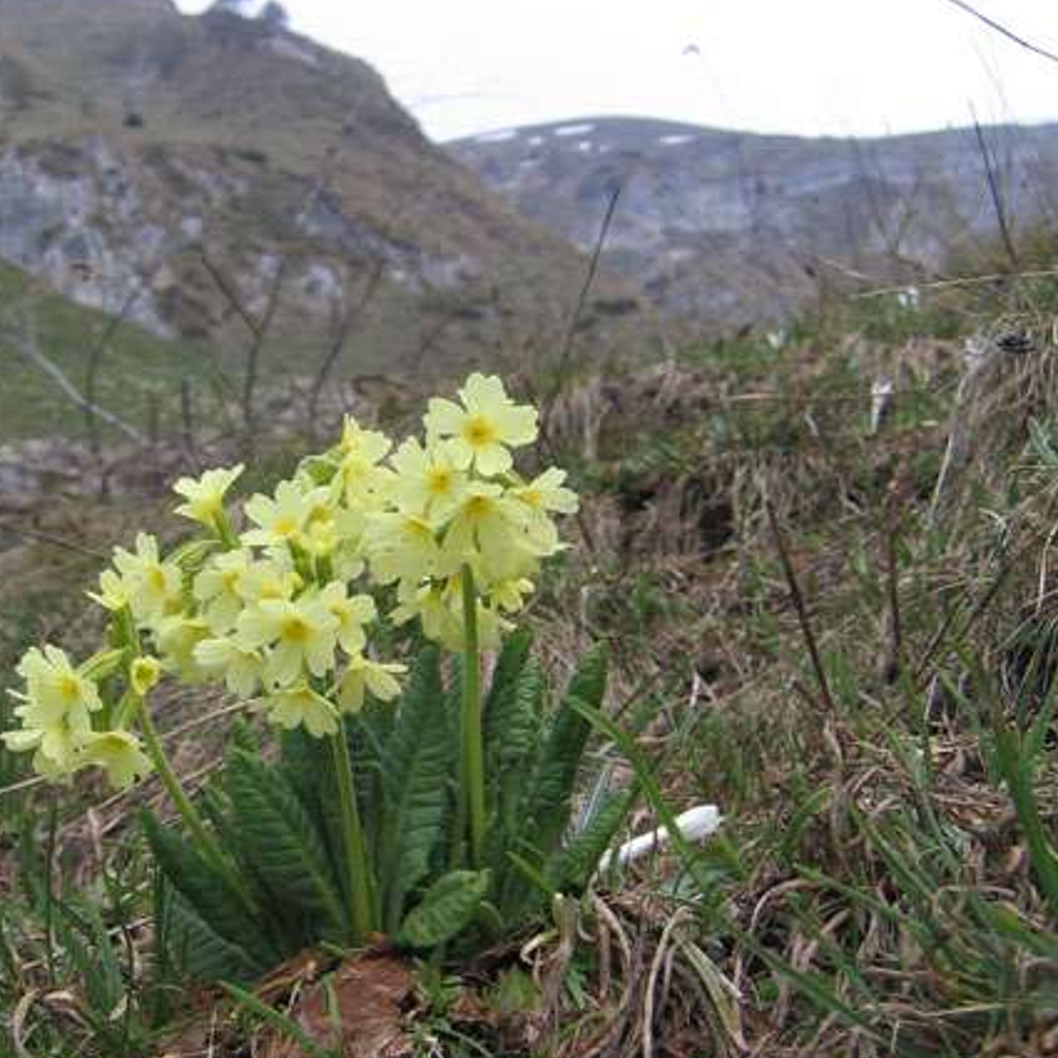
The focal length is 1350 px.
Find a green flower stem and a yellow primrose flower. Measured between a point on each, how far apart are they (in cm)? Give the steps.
Green flower stem: pixel (471, 718), depth: about 25.5 cm
Yellow primrose flower: pixel (51, 710), depth: about 24.8 cm
Difference across the image: about 7.8 cm
Depth difference = 25.5 - 24.8 = 0.7 cm
Straight-line distance = sqrt(difference across the image^2 + depth difference^2) = sqrt(7.8^2 + 0.7^2) = 7.8 cm
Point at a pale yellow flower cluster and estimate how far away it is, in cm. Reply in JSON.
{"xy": [309, 581], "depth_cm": 24.3}
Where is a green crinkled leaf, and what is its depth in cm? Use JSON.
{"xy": [414, 782], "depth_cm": 27.4}
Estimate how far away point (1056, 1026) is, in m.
0.189
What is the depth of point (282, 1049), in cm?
24.8
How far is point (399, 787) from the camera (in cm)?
27.5
